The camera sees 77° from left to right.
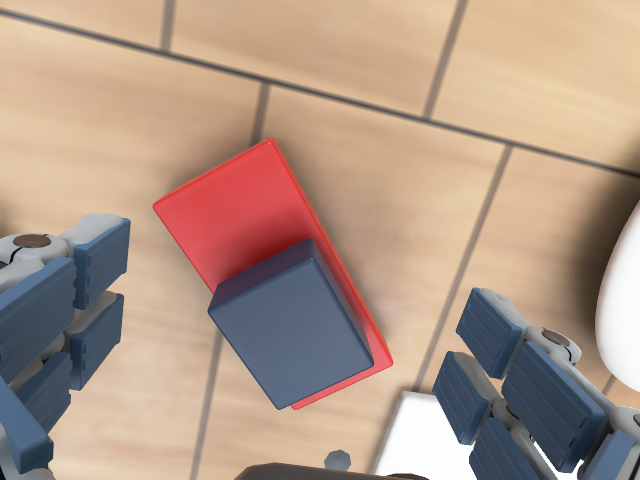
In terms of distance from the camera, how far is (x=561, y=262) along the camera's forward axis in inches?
8.66

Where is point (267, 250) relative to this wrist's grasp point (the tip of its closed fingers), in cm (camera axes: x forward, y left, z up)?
(3.6, 1.6, 2.2)

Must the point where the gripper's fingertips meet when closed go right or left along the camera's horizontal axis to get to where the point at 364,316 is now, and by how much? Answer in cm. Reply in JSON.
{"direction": "right", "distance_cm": 3.0}

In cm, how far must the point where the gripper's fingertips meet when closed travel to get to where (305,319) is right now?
2.1

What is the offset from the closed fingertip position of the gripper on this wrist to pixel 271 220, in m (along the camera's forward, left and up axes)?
(0.032, 0.013, 0.035)

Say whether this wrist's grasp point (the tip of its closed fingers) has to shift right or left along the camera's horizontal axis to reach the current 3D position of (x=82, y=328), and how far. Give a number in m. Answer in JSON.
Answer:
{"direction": "left", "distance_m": 0.061}

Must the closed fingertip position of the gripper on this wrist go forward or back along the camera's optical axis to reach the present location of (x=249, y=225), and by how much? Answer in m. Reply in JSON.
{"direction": "forward", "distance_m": 0.032}

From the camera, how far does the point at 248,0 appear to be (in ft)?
0.554

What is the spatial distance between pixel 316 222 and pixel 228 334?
0.201 feet

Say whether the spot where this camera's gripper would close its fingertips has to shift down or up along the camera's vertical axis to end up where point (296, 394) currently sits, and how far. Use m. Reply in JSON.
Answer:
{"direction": "down", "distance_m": 0.042}

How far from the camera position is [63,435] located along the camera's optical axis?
239 millimetres

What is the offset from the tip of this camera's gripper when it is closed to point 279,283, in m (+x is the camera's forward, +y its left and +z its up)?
(0.014, 0.008, 0.009)

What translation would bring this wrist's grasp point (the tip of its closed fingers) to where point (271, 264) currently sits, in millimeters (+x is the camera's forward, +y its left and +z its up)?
(26, 13, 16)

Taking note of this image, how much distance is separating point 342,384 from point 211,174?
12.5 cm

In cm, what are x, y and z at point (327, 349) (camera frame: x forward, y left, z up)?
(17.3, -0.3, -4.7)

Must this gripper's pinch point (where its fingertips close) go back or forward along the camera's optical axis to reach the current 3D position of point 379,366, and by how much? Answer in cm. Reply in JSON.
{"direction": "forward", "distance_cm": 6.2}

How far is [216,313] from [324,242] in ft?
0.185

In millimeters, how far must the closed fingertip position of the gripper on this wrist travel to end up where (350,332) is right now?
34

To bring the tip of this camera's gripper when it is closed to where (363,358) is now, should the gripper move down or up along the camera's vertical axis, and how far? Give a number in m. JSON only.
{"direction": "down", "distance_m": 0.025}

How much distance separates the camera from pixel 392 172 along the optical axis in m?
0.197
